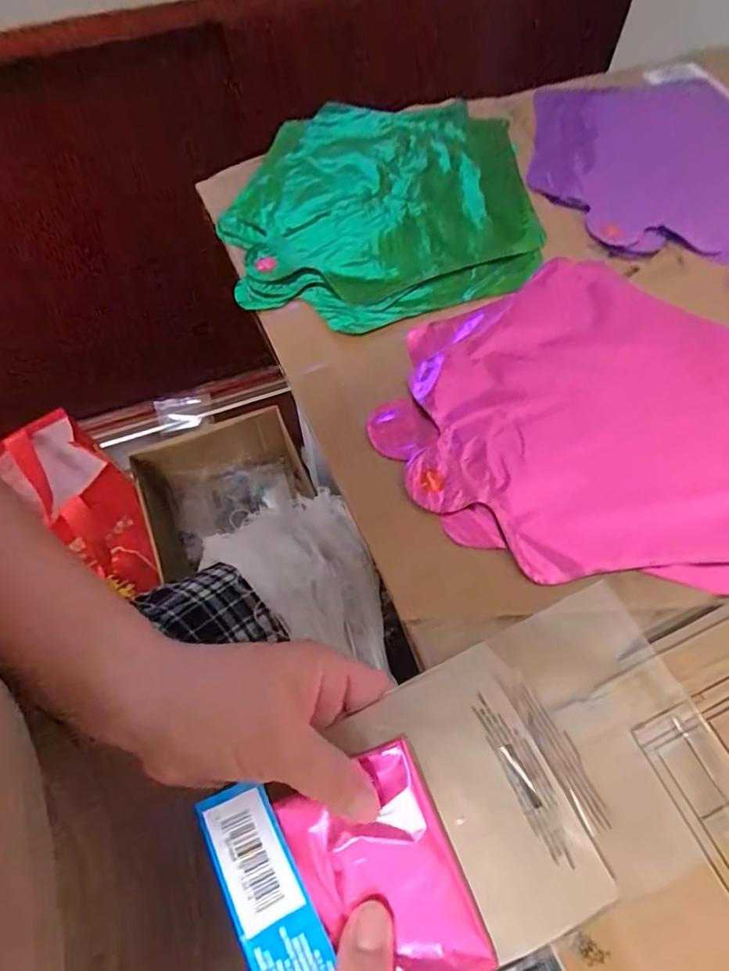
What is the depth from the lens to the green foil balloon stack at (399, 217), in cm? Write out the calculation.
Opposite edges: (215, 225), (542, 227)
Real size across the line of sight: about 26.5 cm
Apparent size = sqrt((542 - 215)^2 + (227 - 225)^2) = 327 px
Focal length: about 540 px
Depth = focal length * real size / apparent size = 540 * 26.5 / 327 = 43.8 cm
